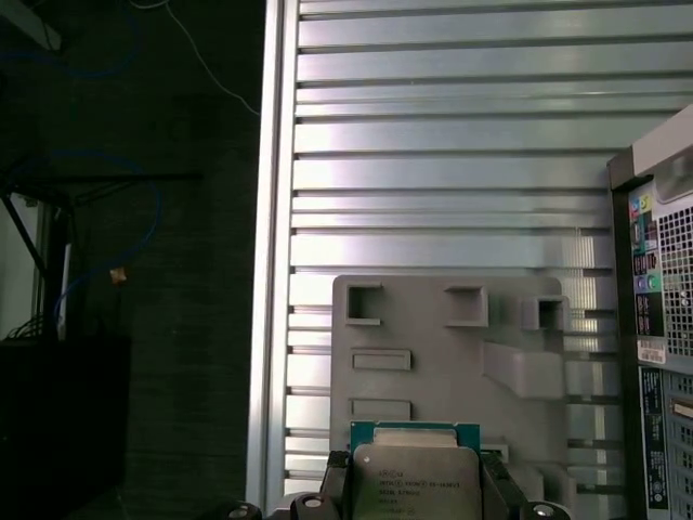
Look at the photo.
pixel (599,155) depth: 41.8 cm.
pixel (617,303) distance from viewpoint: 38.7 cm.
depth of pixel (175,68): 135.8 cm.
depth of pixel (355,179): 44.2 cm.
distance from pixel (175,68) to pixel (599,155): 133.5 cm.
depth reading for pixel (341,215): 44.0 cm.
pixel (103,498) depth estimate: 123.7 cm.
